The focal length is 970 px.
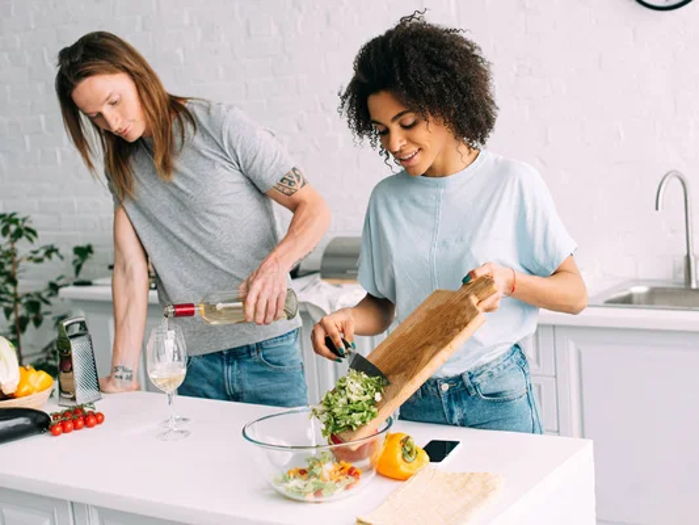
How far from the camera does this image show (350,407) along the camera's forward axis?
67.7 inches

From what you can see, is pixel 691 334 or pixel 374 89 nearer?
pixel 374 89

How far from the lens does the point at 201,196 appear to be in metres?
2.55

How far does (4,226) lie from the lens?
15.2 feet

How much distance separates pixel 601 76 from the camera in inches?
136

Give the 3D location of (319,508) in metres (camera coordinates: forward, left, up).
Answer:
(1.63, 0.05, -0.41)

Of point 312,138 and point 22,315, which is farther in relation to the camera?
point 22,315

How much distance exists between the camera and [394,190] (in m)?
2.10

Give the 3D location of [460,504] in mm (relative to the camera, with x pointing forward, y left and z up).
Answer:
(1563, -180, -391)

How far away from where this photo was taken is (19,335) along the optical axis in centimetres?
476

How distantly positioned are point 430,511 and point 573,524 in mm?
368

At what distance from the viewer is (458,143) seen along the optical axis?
200cm

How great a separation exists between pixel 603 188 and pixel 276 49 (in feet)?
4.92

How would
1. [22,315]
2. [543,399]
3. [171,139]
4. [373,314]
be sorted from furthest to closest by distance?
[22,315] > [543,399] > [171,139] > [373,314]

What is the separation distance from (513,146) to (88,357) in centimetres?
190

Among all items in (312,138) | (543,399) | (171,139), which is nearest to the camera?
(171,139)

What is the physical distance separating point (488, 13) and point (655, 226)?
3.25ft

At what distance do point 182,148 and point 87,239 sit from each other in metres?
2.32

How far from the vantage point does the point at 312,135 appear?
4049mm

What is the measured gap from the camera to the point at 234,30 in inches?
164

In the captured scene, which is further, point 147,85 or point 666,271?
point 666,271

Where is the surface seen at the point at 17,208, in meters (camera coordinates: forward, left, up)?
(4.93, 1.70, 0.28)

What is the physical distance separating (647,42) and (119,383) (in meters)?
2.12
